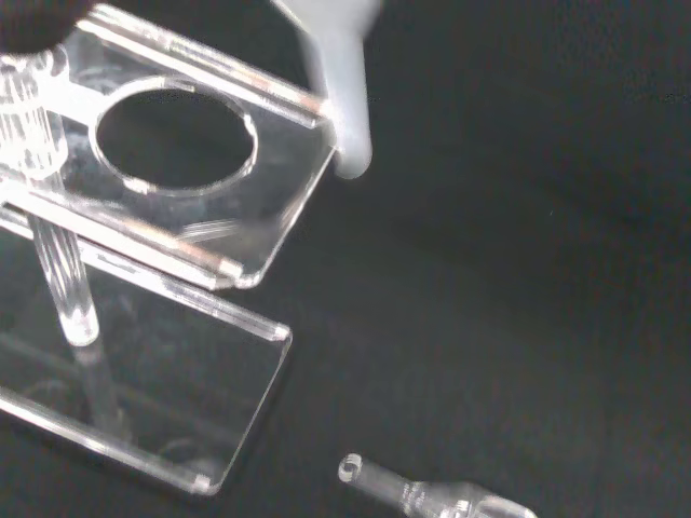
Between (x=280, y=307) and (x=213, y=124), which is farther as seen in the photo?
(x=213, y=124)

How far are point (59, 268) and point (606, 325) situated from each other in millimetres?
314

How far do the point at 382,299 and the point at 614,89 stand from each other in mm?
297

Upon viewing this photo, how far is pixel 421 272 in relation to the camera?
0.408 m

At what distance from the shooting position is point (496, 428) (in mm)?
360

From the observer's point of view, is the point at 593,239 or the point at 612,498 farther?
the point at 593,239

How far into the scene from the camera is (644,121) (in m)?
0.528

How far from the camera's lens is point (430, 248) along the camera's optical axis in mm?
419

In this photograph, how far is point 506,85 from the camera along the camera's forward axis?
1.707 feet

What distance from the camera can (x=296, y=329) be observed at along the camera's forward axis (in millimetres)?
370

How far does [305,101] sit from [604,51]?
443 mm

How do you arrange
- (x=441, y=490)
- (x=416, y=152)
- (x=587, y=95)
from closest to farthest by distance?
(x=441, y=490) < (x=416, y=152) < (x=587, y=95)

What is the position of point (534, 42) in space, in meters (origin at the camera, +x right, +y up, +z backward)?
(0.155, 0.182, -0.555)

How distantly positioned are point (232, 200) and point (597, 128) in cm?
40.9

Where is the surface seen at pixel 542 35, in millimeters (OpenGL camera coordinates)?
(164, 190, -561)

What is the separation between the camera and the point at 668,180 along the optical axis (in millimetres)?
497

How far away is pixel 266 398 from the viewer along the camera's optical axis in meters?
0.344

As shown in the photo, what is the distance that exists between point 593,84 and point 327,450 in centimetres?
37.8

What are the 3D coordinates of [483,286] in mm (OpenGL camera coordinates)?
(84, -17, -411)

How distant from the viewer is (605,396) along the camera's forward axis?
1.263 feet

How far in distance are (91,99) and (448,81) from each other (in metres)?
0.362

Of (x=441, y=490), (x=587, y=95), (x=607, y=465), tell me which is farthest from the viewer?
(x=587, y=95)

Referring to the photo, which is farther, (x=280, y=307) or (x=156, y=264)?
(x=280, y=307)
